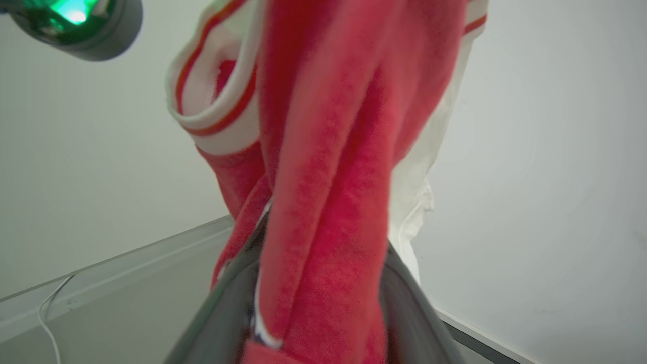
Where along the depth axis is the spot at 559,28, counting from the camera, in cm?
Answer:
Approx. 40.6 cm
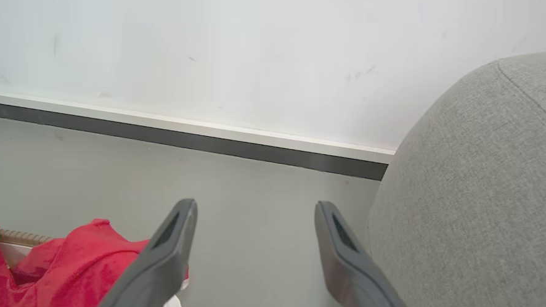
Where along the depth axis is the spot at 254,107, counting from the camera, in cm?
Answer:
Approx. 57.6 cm
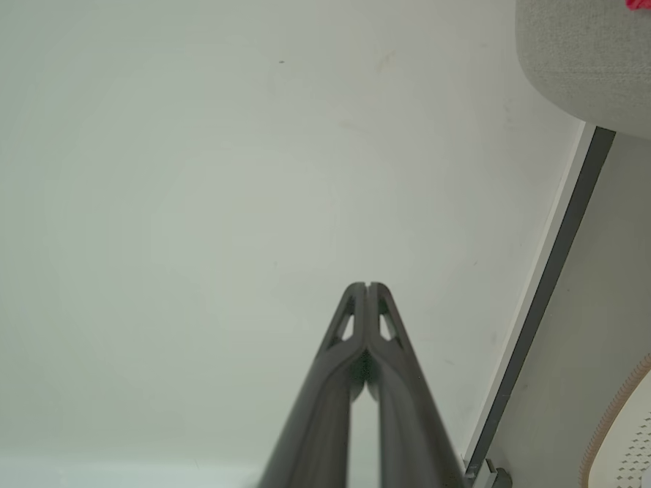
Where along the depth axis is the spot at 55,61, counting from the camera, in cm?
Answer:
Approx. 61.3 cm
